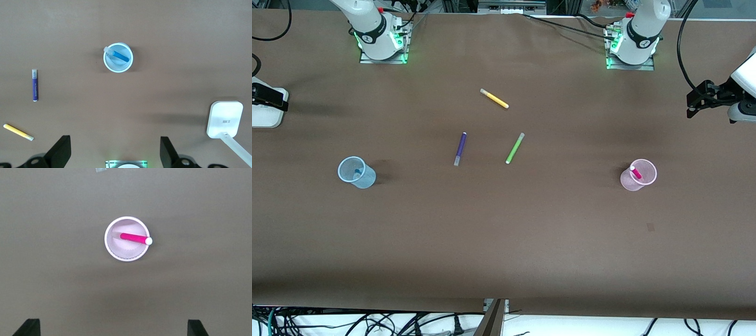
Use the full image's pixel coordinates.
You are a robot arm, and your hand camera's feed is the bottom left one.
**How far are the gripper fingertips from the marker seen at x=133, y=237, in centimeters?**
36.5

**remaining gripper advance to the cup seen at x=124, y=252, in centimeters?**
39.1

